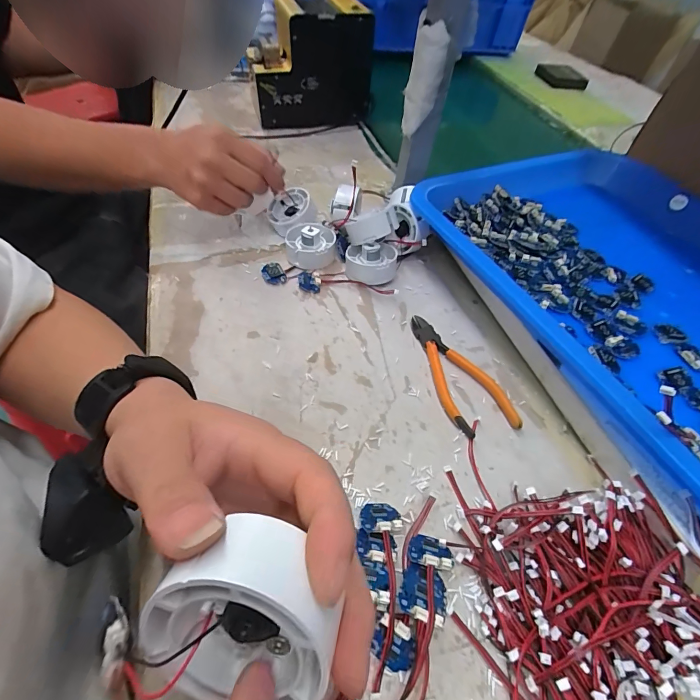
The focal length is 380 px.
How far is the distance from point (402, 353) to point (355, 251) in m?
0.13

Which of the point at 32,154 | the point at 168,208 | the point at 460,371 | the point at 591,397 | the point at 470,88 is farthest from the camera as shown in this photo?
the point at 470,88

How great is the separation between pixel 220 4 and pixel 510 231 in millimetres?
817

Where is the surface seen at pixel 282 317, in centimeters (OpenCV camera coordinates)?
(-6.6, -3.2, 37.0)

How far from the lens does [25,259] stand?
269 mm

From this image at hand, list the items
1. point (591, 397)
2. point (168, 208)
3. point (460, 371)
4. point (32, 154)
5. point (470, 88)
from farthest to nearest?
point (470, 88) → point (168, 208) → point (32, 154) → point (460, 371) → point (591, 397)

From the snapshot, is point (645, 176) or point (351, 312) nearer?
point (351, 312)

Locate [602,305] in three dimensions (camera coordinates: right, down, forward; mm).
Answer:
(236, -42, 355)

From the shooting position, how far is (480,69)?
0.92 m

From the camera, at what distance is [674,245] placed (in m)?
0.42

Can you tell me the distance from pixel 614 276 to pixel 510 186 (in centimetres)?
16.2

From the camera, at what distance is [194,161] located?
36.3 centimetres

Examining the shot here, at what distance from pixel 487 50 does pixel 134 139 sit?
3.291ft

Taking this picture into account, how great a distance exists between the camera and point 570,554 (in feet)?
0.78

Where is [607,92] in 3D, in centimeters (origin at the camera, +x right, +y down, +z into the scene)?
(57.0, -57.1, 84.0)

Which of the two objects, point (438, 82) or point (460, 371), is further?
point (438, 82)

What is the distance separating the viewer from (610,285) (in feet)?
1.23

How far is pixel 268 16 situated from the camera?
895 millimetres

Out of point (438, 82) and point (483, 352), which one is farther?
point (438, 82)

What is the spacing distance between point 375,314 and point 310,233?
4.52 inches

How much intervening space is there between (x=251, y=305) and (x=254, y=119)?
47.5 centimetres

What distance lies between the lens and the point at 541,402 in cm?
32.6

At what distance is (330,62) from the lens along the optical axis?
663 mm
